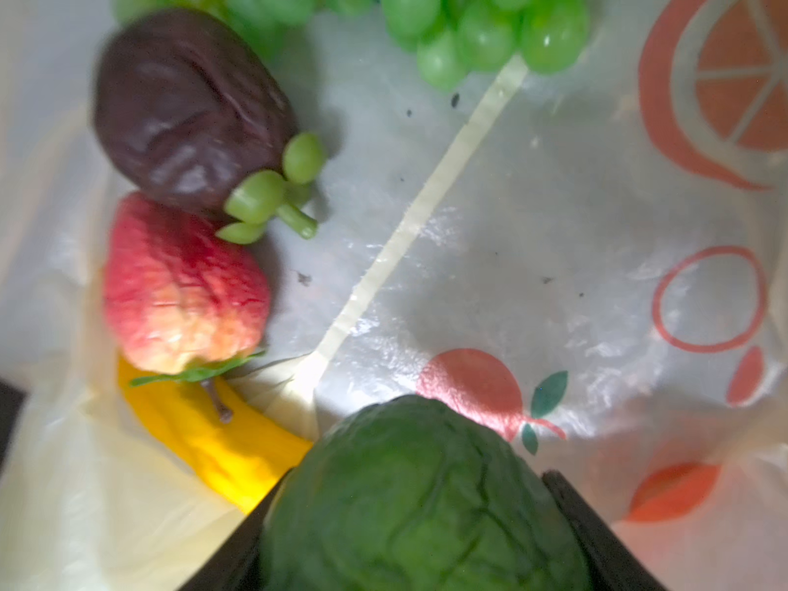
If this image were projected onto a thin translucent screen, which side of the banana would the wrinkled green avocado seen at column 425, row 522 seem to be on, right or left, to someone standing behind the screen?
left
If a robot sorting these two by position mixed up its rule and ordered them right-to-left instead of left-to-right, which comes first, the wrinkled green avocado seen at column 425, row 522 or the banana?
the wrinkled green avocado
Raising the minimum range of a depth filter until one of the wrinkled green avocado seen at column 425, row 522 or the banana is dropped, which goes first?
the wrinkled green avocado
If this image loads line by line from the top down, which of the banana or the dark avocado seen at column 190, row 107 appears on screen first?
the dark avocado
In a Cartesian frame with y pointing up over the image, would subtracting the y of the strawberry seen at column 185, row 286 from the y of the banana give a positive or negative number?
negative
